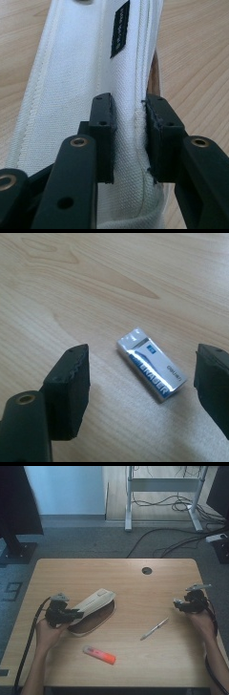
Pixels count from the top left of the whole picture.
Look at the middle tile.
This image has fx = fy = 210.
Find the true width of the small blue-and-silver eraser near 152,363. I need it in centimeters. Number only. 1.9
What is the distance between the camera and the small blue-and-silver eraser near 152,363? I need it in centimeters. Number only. 11.7
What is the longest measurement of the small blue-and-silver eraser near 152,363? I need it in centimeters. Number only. 4.3
